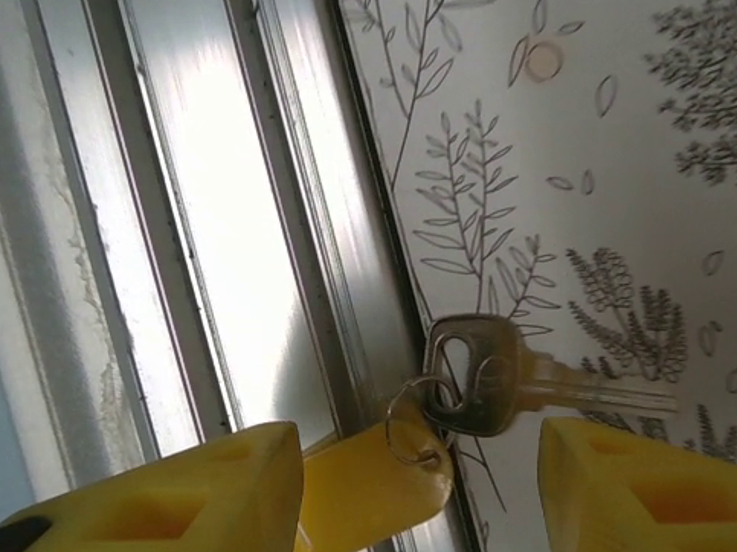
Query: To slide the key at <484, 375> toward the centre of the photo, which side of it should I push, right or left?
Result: right
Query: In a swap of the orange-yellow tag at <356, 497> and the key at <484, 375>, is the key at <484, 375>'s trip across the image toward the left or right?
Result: left
